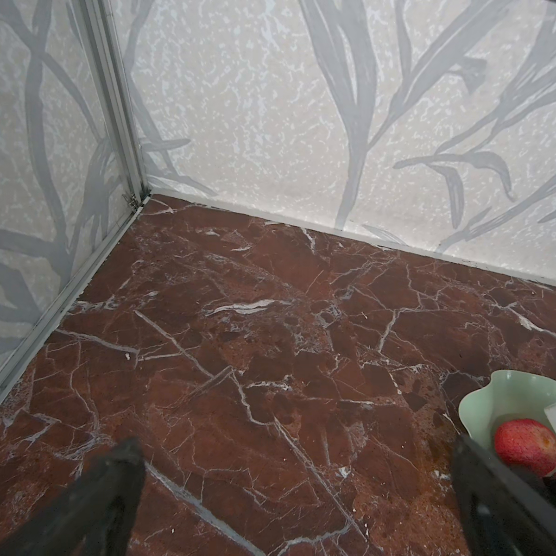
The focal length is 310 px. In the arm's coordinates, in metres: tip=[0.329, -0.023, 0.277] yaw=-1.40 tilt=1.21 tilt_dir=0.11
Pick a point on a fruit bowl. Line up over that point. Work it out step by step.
Fruit bowl: pixel (518, 394)
Where the gripper would land: (243, 543)
Gap right in the picture ~ 0.315 m
Gap up in the picture ~ 0.129 m
Picture right, in the arm's axes = (cos(yaw), sin(yaw)) = (cos(-1.40), sin(-1.40)) = (0.170, -0.985)
Picture up, in the arm's axes = (-sin(yaw), cos(yaw)) = (0.985, 0.170)
Move = gap right * picture right + gap up * picture up = 0.315 * (0.170, -0.985) + 0.129 * (0.985, 0.170) = (0.181, -0.288) m
Target = tip + move = (0.329, -0.023) + (0.181, -0.288) = (0.510, -0.311) m
Distance to move = sqrt(0.181**2 + (-0.288)**2) = 0.340 m
Lined up to begin with (within 0.02 m)? 0.340 >= 0.02, so no
